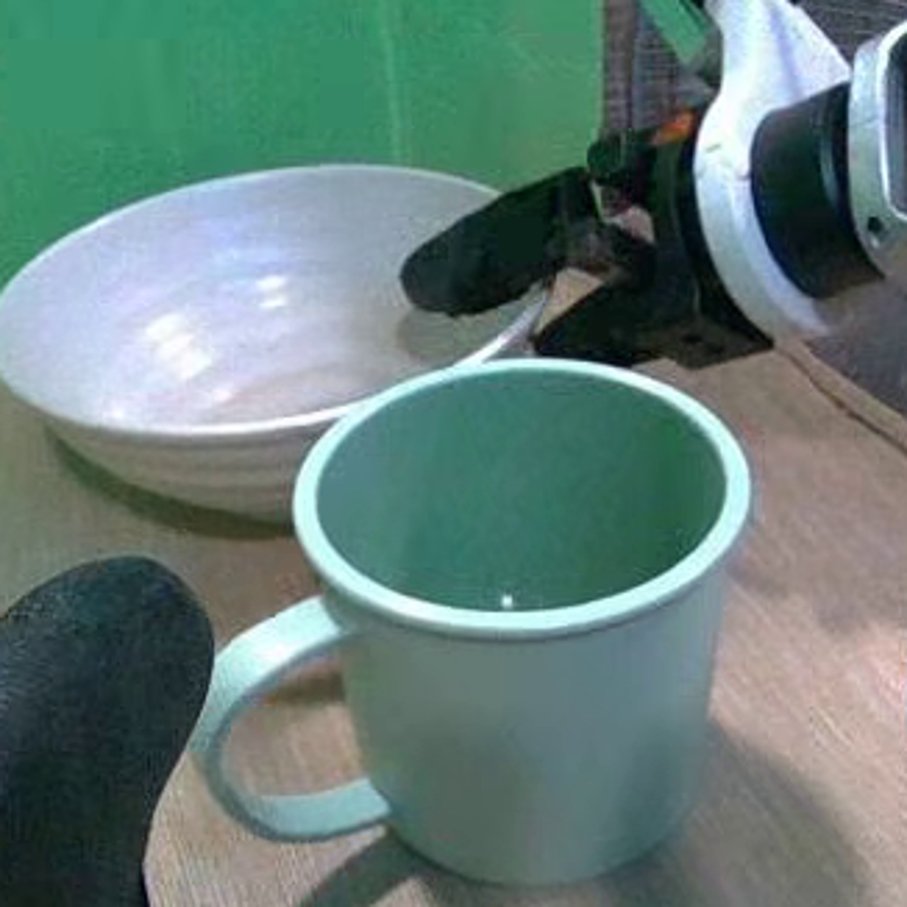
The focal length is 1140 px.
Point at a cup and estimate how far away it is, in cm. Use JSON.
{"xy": [518, 527], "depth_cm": 25.2}
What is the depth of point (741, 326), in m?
0.284
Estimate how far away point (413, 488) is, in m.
0.243
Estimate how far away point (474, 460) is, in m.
0.248
